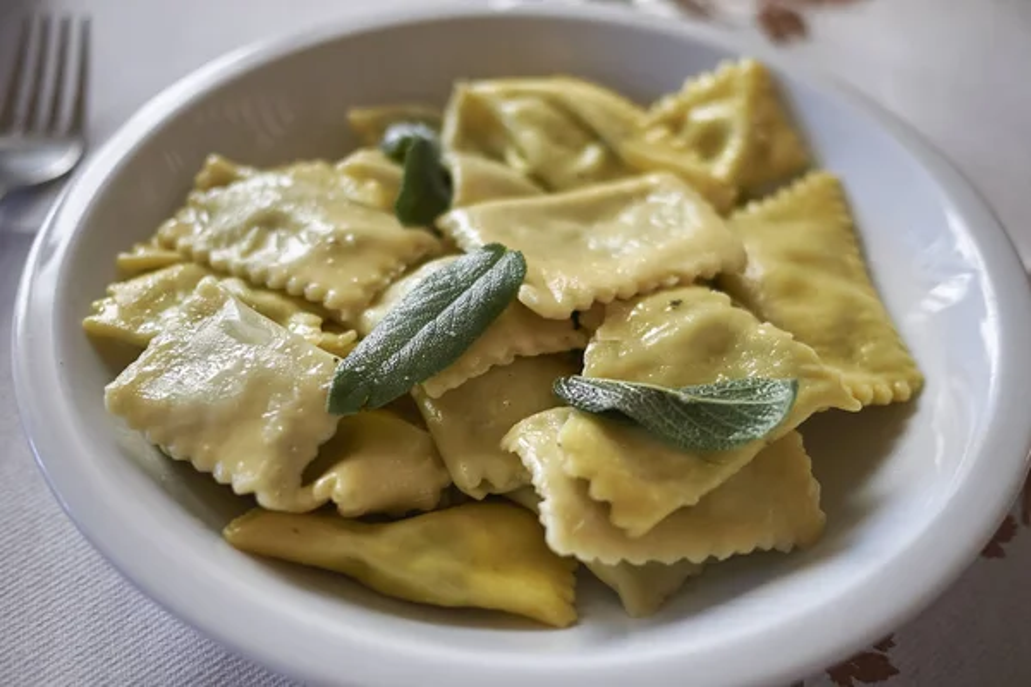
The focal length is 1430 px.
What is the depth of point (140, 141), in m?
0.35
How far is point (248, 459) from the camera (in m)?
0.28
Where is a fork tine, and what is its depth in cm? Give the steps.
Position in the image: (81, 81)
Edge pixels: (78, 133), (86, 18)
Size in the image = sqrt((86 - 78)^2 + (133 - 18)^2) = 115 px
Actual size ≈ 3.3 cm
Distance = focal length * actual size / size in the image = 1430 * 3.3 / 115 = 41.0 cm
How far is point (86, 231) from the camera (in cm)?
32.9
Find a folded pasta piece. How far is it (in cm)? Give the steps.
Position in the image: (430, 555)
Edge pixels: (227, 528), (574, 579)
Size in the image = sqrt((574 - 227)^2 + (579 - 528)^2) = 351 px
Actual size ≈ 6.9 cm
Distance = focal length * actual size / size in the image = 1430 * 6.9 / 351 = 28.1 cm
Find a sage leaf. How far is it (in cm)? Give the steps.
Position in the image: (688, 407)
Edge pixels: (555, 394), (786, 414)
Size in the image = sqrt((786 - 555)^2 + (414 - 394)^2) = 232 px
Actual size ≈ 4.5 cm
Distance = focal length * actual size / size in the image = 1430 * 4.5 / 232 = 27.7 cm
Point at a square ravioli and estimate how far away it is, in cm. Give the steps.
Position in the image: (689, 529)
Edge pixels: (535, 488), (823, 519)
Size in the image = sqrt((823 - 535)^2 + (519 - 488)^2) = 290 px
Actual size ≈ 5.7 cm
Distance = focal length * actual size / size in the image = 1430 * 5.7 / 290 = 28.1 cm
